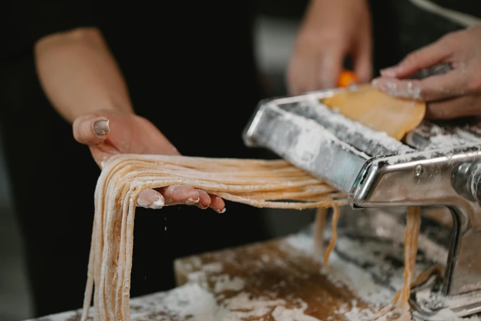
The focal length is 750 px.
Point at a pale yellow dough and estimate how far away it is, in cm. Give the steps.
Pixel: (378, 110)
Opposite edges: (323, 99), (420, 120)
Apparent size = sqrt((420 - 323)**2 + (120 - 99)**2) = 99 px
True size ~ 9.0 cm
Distance = focal length * true size / apparent size = 750 * 9.0 / 99 = 68.2 cm
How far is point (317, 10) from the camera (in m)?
0.932
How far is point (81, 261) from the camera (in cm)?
88.0
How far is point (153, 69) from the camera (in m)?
0.911
